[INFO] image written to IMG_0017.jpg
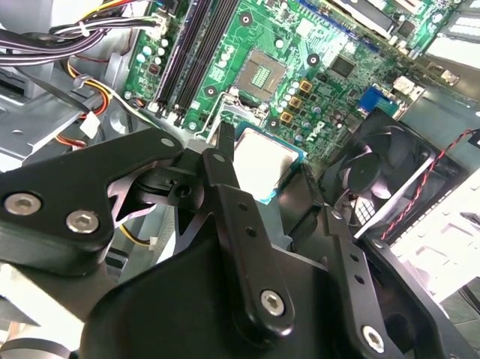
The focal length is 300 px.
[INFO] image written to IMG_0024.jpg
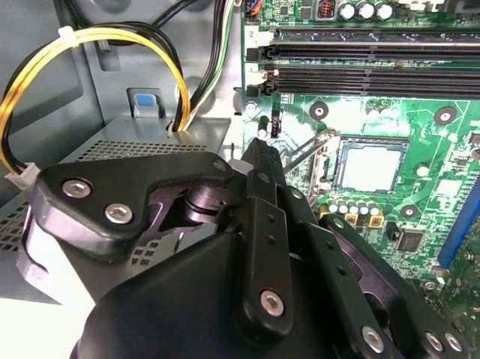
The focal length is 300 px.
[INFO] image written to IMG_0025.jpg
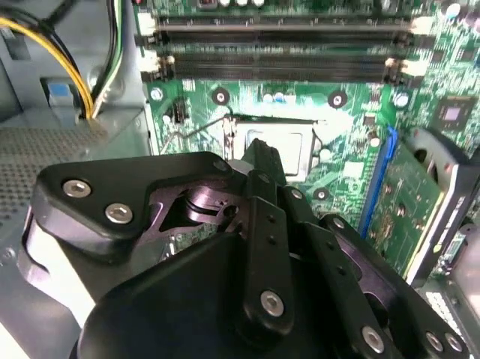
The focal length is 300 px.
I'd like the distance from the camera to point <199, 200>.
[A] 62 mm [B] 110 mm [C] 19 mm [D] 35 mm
[B] 110 mm
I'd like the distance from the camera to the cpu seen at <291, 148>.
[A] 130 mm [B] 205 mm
[B] 205 mm
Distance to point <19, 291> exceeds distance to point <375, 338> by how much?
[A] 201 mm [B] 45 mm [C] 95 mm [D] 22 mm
[B] 45 mm
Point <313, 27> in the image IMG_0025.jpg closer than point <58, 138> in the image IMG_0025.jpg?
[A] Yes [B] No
[A] Yes
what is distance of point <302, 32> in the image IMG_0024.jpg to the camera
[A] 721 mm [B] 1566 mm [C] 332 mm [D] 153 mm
[D] 153 mm
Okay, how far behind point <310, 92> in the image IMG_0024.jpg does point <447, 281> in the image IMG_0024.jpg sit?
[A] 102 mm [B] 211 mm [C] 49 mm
[C] 49 mm
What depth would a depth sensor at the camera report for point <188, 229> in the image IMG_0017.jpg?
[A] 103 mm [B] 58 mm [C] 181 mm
[A] 103 mm
